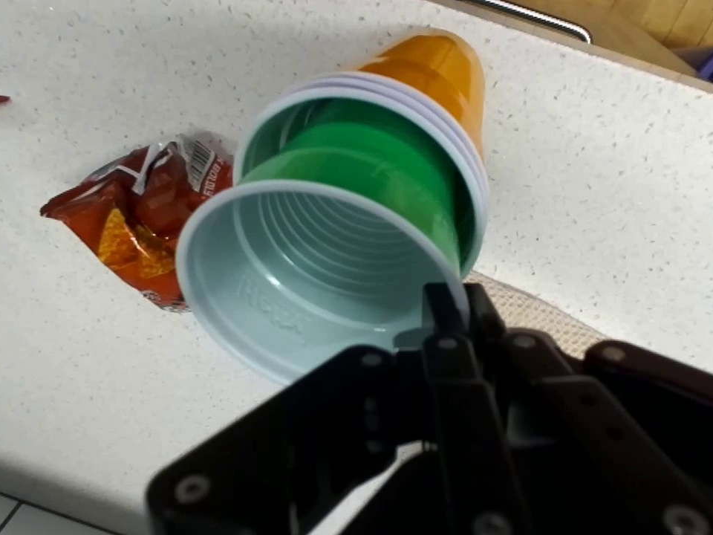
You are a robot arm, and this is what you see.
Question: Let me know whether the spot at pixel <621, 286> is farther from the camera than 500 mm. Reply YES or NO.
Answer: NO

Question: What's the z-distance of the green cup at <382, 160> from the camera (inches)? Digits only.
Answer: 5.9

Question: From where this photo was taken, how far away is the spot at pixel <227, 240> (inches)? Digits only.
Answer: 7.0

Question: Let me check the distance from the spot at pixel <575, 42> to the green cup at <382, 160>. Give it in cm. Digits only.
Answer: 18.4

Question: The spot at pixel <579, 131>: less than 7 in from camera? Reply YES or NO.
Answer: NO

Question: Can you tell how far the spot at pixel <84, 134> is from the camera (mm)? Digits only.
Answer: 356

